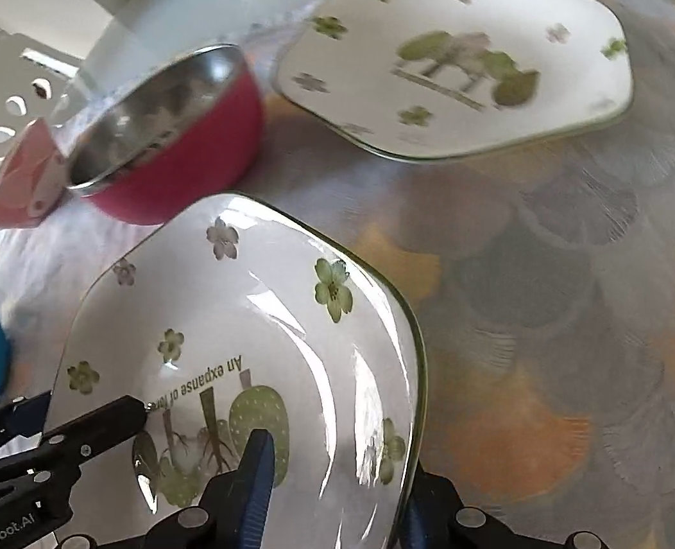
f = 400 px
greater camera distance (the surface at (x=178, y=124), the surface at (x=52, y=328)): surface at (x=52, y=328)
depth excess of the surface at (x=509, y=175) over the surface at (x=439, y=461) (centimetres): 3.2
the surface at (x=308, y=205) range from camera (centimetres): 20.0
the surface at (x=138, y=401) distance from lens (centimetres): 16.0
